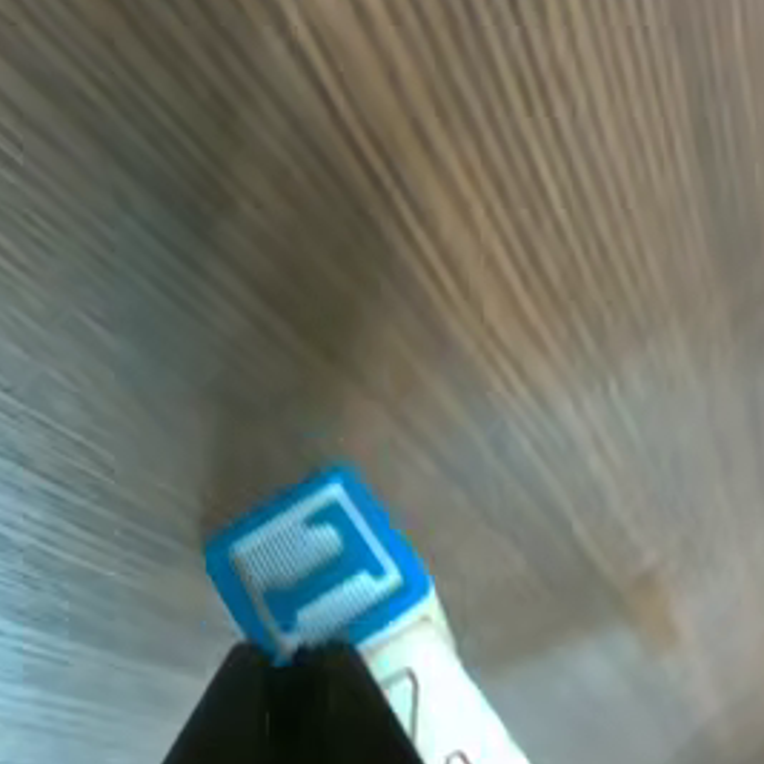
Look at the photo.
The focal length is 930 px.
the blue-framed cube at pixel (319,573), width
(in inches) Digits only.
1.1
